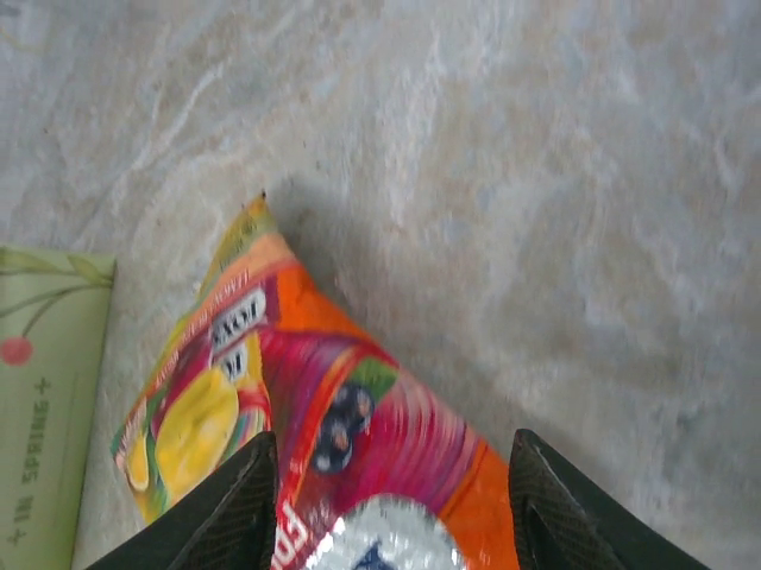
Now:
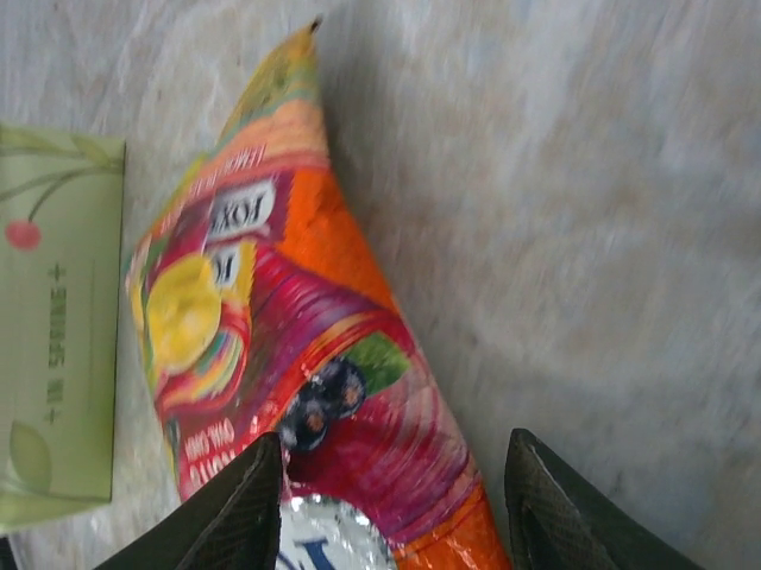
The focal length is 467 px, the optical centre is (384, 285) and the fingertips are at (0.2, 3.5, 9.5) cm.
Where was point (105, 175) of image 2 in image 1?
[95, 289]
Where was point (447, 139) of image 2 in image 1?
[430, 289]
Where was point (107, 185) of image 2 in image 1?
[96, 299]
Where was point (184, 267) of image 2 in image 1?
[194, 388]
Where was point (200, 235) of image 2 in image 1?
[205, 356]
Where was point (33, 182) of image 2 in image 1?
[31, 300]
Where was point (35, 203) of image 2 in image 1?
[30, 320]
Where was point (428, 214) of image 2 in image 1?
[416, 346]
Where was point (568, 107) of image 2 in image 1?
[520, 275]
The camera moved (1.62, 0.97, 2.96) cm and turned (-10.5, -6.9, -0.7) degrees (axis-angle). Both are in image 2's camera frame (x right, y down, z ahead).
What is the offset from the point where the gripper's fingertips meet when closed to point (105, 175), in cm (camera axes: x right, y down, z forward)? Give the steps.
In image 1: (95, 289)
Lens distortion: small
With the camera's turn undone = (95, 289) rotated by (10.5, 6.9, 0.7) degrees = (165, 202)
Shift in x = 165 - 105 = 60 px
Pixels from centre = 165 - 384 = -219 px
Depth = (focal length * move right - pixels from centre * move ahead) / shift = (467 * 1.62 - (-219) * 2.96) / 60 = (756.54 - (-648.24)) / 60 = 1404.78 / 60 = 23.4 cm
Right of the camera ~ -14.2 cm
Down from the camera ~ -5.6 cm
Offset = (right, down, depth) - fingertips = (-14.2, -5.6, 23.4) - (0.2, 3.5, 9.5) = (-14.4, -9.1, 13.9) cm
Between the fingers? no
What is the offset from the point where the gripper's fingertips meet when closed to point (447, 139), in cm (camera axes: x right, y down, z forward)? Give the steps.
In image 1: (430, 289)
Lens distortion: small
With the camera's turn undone = (430, 289) rotated by (10.5, 6.9, 0.7) degrees = (490, 203)
Shift in y = 203 - 139 = 64 px
Pixels from centre = 203 - 285 = -82 px
Depth = (focal length * move down - pixels from centre * move ahead) / shift = (467 * 0.97 - (-82) * 2.96) / 64 = (452.99 - (-242.72)) / 64 = 695.71 / 64 = 10.9 cm
Right of the camera = (x - centre x) * depth / focal length = (447 - 384) * 10.9 / 467 = 1.5 cm
Down from the camera = (y - centre y) * depth / focal length = (139 - 285) * 10.9 / 467 = -3.4 cm
Offset = (right, down, depth) - fingertips = (1.5, -3.4, 10.9) - (0.2, 3.5, 9.5) = (1.3, -6.9, 1.4) cm
Between the fingers? no
